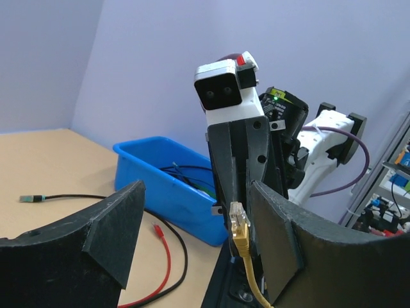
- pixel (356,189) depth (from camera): 75.1 cm
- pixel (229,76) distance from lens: 22.8 cm
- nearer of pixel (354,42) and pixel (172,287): pixel (172,287)
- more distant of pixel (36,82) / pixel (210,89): pixel (36,82)
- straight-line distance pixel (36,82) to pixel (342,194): 98.9 cm
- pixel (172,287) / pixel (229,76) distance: 39.9 cm
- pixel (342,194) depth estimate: 78.5 cm
